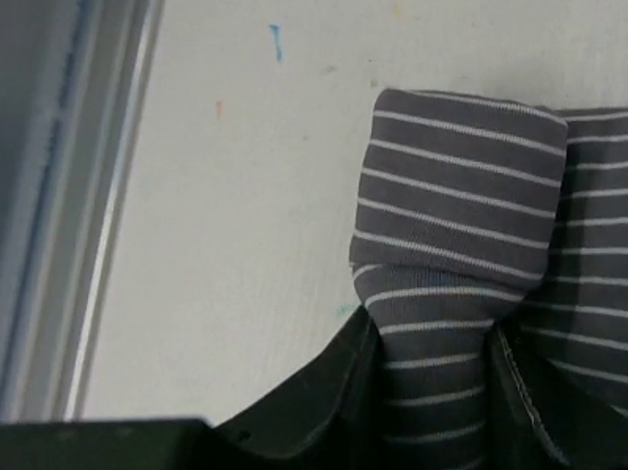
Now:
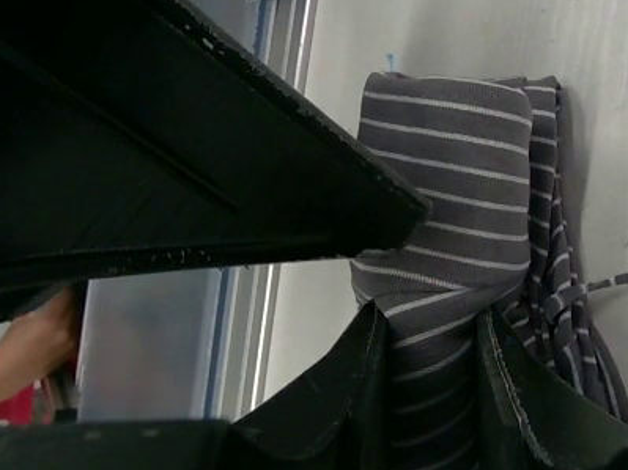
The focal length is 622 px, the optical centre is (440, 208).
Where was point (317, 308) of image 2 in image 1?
[170, 299]
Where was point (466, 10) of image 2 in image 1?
out of view
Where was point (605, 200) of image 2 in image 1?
hidden
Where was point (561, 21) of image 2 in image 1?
[484, 7]
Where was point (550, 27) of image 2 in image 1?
[472, 12]
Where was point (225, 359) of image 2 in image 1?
[28, 366]
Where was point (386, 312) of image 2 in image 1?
on the gripper
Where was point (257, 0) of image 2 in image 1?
out of view
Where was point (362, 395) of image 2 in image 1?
on the gripper
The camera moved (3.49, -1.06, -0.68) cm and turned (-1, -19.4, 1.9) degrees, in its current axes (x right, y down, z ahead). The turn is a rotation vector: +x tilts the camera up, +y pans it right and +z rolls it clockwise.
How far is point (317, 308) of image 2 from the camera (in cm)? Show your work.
In image 1: (170, 299)
Lens distortion: small
With the camera's turn undone = (170, 299) rotated by (1, 19.4, -1.9) degrees = (399, 286)
Disparity in x = 399 − 317 = 82 px
Pixels from centre = 399 − 440 = -41 px
Depth = (focal length × move right − pixels from centre × move ahead) / disparity = (622 × 3.49 − (-41) × (-0.68)) / 82 = (2170.78 − 27.88) / 82 = 2142.9 / 82 = 26.1 cm
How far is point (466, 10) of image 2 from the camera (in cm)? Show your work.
In image 1: out of view, so can't triangulate
Depth by eye ≈ 20.2 cm
